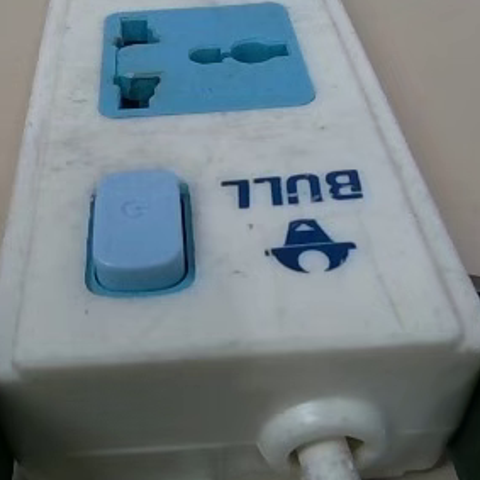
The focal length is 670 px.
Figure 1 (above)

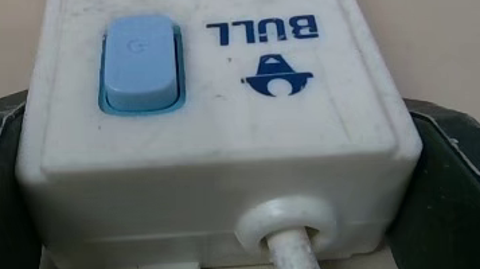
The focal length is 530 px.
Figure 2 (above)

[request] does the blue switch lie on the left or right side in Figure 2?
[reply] left
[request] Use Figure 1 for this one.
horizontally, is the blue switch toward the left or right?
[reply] left
